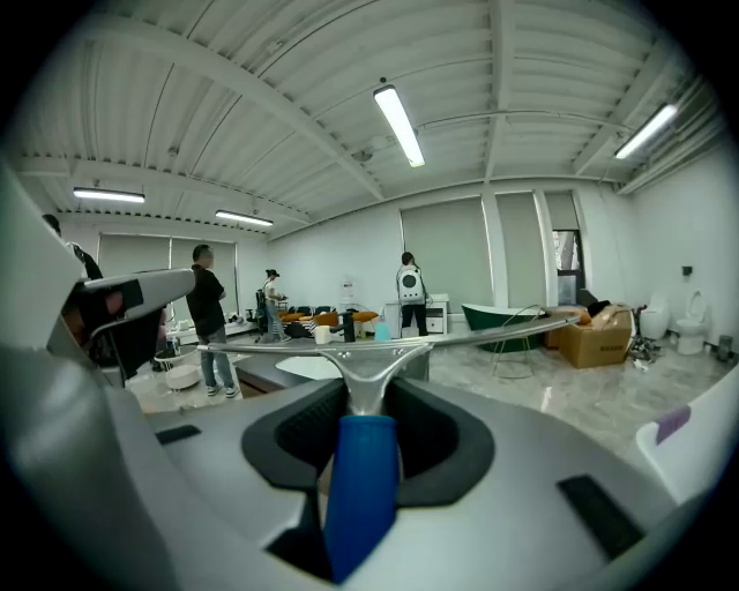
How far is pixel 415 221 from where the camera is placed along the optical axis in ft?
10.37

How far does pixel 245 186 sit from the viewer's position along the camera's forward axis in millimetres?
2266

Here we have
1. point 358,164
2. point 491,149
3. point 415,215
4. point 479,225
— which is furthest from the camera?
point 415,215

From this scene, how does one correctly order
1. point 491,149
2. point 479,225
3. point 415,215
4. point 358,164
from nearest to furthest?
point 491,149 → point 358,164 → point 479,225 → point 415,215

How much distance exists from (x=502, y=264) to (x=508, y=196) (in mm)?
1231

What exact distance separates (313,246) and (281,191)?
1.65m

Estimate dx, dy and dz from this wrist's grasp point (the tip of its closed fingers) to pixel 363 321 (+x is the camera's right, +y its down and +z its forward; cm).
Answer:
(-9.6, 43.9, 294.3)

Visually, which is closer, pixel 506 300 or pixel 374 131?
pixel 374 131

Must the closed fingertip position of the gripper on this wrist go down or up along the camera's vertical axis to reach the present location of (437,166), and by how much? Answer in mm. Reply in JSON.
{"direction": "up", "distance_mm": 2065}

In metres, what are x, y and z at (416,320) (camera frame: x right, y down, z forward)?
(0.705, 0.398, 2.533)

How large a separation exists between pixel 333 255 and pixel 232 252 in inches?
119.90

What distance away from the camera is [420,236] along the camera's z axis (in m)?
3.14

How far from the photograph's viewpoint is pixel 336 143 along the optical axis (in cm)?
172.2

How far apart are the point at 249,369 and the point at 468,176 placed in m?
3.56

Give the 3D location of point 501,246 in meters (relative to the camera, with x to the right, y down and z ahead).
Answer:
(2.211, -0.788, 2.447)

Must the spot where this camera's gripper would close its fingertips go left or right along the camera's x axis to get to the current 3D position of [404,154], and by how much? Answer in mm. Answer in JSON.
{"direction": "right", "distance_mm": 508}

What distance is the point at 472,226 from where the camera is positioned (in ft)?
8.93

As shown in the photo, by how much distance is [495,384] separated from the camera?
1392 mm

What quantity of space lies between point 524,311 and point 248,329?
5.82 meters

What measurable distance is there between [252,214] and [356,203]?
7.813ft

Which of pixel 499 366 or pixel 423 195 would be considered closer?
pixel 499 366

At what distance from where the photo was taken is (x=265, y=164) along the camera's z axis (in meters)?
1.89

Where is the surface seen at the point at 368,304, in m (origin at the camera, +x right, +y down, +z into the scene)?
(-0.001, 0.218, 3.606)

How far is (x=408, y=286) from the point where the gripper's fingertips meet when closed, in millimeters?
2303

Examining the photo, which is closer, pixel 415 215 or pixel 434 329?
pixel 434 329

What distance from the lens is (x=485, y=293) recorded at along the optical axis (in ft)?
8.99

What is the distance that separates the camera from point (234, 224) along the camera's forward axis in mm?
3702
